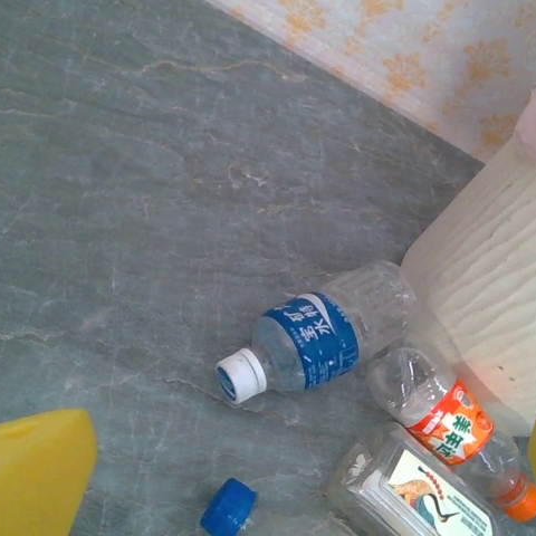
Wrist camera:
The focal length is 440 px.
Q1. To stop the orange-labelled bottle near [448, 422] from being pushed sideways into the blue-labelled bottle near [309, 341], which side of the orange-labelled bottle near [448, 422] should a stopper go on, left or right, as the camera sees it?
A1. Left.

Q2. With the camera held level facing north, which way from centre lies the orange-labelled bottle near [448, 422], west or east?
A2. East.

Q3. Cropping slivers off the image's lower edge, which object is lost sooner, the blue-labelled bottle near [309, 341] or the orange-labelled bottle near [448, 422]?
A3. The orange-labelled bottle.

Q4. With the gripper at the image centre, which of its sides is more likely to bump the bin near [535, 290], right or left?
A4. Right.

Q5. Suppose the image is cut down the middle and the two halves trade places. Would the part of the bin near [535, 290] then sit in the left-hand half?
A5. Yes.

